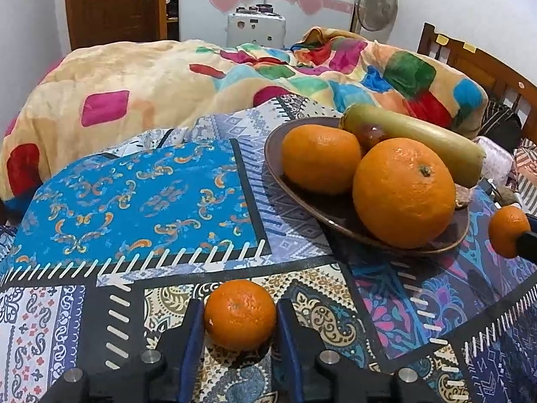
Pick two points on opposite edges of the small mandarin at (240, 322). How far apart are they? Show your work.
True size ≈ 3.3 cm
Edges: (240, 279), (240, 352)
Apparent size = 352 − 279 = 73 px
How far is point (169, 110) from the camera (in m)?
0.392
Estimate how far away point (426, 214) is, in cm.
11.2
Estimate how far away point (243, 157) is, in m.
0.229
